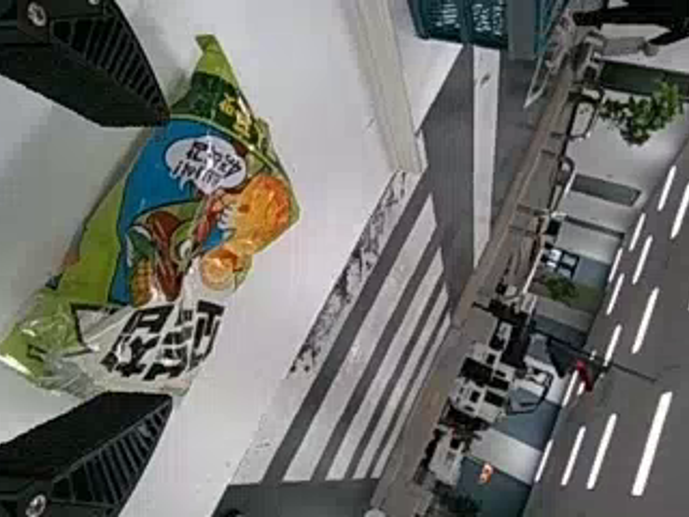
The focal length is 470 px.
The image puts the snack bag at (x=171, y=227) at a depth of twenty-seven centimetres.
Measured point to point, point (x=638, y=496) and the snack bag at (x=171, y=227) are six hundred fifty-seven centimetres apart.
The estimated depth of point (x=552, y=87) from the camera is six hundred eighty-six centimetres.
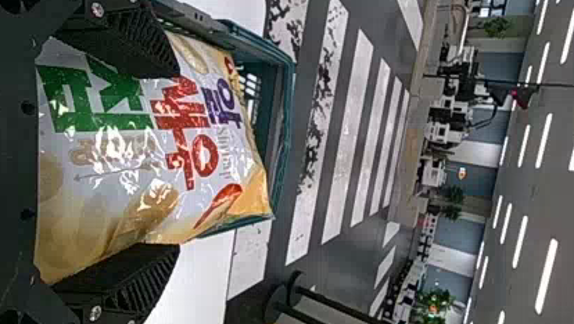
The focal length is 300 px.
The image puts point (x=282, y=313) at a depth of two hundred sixty centimetres.
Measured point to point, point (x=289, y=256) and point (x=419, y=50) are five hundred nine centimetres apart.
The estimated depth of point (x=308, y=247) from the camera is two hundred ninety centimetres.
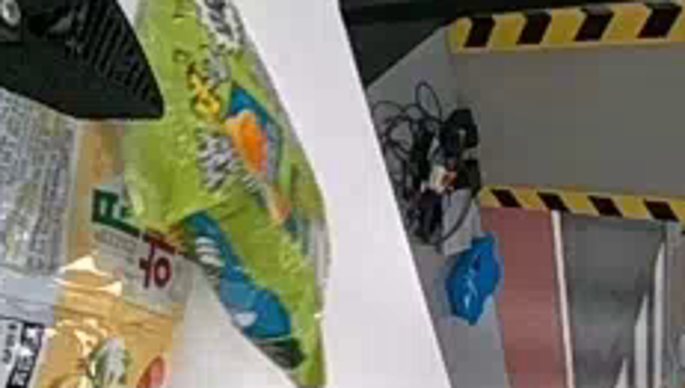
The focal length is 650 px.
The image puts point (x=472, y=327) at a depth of two hundred sixty centimetres.
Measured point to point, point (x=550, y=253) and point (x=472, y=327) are one hundred four centimetres apart.
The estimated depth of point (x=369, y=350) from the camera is sixty-one centimetres.
